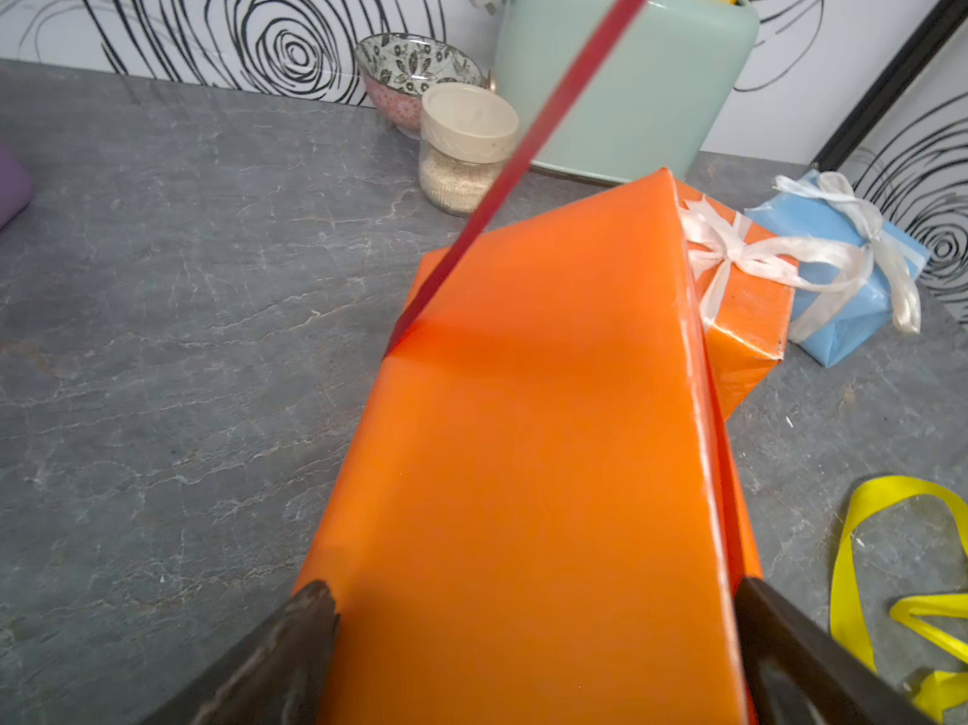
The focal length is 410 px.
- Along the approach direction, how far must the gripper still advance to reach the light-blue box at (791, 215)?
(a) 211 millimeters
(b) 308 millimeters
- (b)
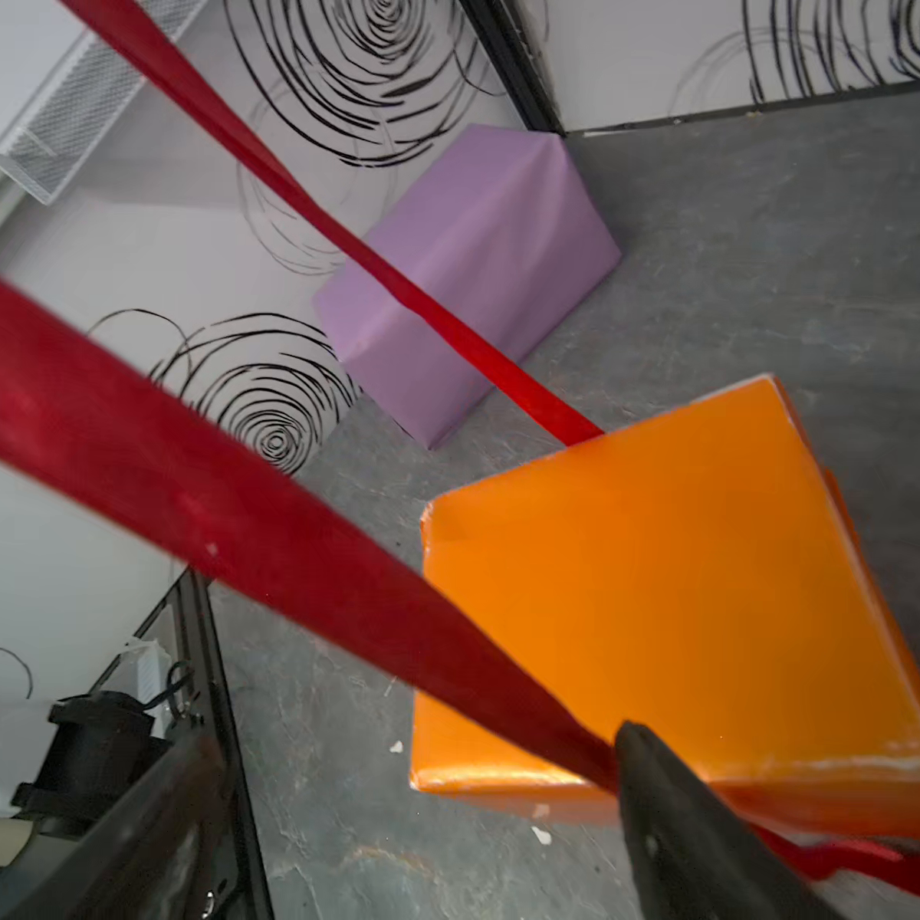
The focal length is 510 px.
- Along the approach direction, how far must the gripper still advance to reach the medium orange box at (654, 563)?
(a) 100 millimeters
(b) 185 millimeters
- (a)
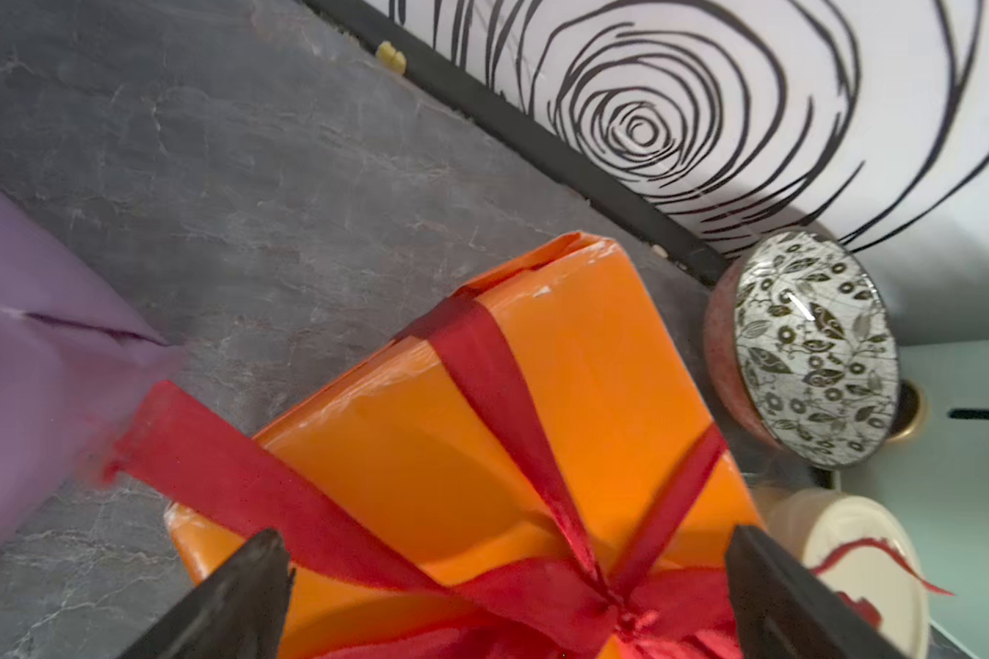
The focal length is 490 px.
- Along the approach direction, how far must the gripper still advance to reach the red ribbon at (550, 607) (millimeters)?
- 11 millimeters.
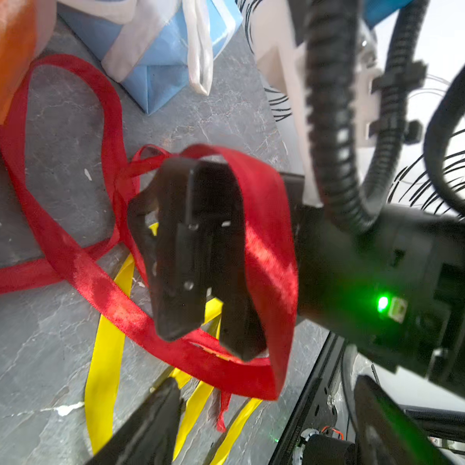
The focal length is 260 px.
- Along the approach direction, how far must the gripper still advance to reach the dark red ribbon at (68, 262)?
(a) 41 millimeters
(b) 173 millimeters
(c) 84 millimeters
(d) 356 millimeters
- (c)
